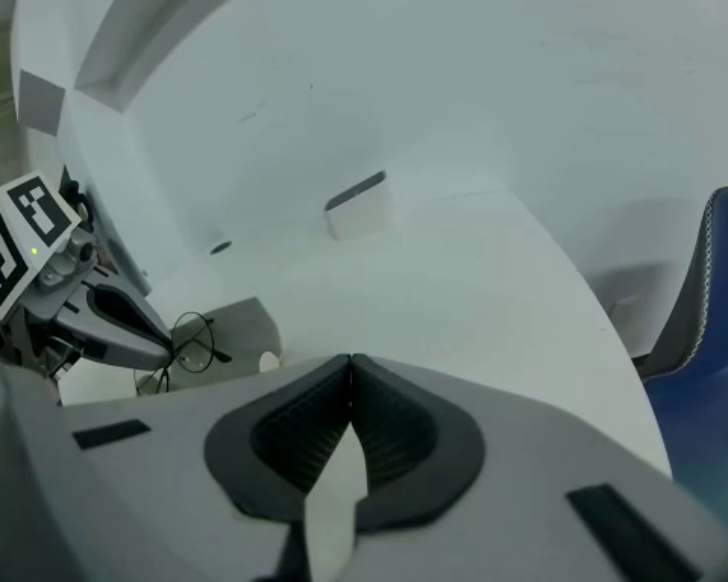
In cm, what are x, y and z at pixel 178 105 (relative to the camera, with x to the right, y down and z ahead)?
(-49.5, -46.6, 37.0)

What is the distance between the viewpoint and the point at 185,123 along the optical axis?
0.41m

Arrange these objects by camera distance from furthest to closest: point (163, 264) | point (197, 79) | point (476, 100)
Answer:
point (163, 264) > point (197, 79) > point (476, 100)

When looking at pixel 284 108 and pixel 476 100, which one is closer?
pixel 476 100

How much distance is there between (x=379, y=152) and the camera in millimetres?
391

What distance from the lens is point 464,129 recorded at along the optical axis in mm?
327

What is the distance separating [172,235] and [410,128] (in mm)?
885

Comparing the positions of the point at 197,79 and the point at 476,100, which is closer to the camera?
the point at 476,100

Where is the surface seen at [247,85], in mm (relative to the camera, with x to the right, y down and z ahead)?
(-249, -425, 330)

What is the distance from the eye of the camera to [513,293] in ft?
0.68

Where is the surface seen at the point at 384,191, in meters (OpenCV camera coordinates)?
(0.034, -0.159, 0.345)

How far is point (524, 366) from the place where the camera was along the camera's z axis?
0.501 ft

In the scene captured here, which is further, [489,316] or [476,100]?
[476,100]

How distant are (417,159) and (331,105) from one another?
200 mm

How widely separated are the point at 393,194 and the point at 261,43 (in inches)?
16.77

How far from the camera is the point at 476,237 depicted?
29.5cm

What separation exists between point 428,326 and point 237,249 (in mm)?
499

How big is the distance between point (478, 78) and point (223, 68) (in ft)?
1.74

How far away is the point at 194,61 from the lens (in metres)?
0.29

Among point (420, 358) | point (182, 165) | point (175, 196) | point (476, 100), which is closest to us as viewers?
point (420, 358)

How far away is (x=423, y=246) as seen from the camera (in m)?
0.32

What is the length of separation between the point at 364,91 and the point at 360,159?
132 mm

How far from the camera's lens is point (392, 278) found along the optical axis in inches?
11.04
